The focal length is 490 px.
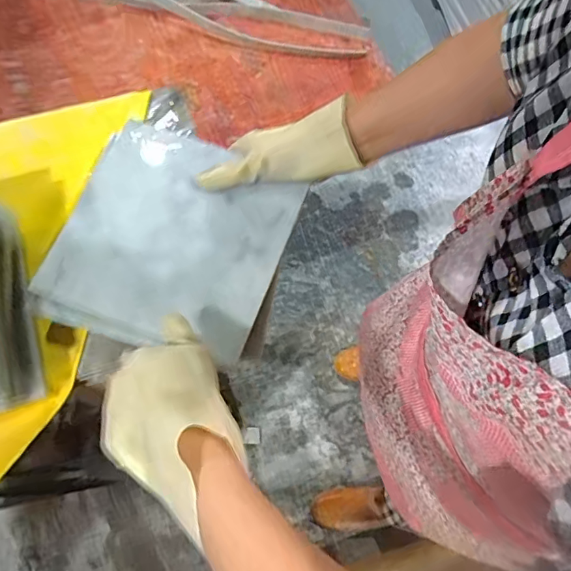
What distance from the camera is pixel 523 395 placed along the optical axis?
22.7 cm

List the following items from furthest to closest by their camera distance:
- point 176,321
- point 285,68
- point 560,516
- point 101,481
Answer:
point 285,68
point 101,481
point 176,321
point 560,516

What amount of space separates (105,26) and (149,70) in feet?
0.486

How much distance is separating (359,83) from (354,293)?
53.8 cm

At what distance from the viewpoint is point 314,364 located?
1.243 metres

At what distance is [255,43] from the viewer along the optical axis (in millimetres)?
1301

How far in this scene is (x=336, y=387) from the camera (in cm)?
122.8

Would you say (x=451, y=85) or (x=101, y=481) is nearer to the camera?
(x=451, y=85)

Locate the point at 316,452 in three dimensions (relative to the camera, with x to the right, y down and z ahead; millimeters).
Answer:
(73, 395, 1168)

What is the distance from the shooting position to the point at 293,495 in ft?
3.750

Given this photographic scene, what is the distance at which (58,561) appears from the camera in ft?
2.595

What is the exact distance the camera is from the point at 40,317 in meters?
0.448

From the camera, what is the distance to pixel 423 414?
1.636 ft

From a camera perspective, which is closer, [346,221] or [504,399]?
[504,399]

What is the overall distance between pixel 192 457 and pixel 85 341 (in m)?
0.236

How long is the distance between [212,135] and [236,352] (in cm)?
88.8

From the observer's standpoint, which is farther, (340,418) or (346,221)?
(346,221)

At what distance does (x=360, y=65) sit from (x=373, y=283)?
22.45 inches

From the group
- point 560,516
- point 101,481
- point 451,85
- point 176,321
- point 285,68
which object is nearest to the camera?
point 560,516

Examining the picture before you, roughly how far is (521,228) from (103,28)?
51.67 inches

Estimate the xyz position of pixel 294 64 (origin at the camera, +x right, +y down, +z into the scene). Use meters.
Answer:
(0.025, -0.579, 1.297)

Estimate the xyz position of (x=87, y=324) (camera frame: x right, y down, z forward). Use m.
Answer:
(-0.177, 0.035, 0.442)

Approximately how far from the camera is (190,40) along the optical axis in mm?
1274
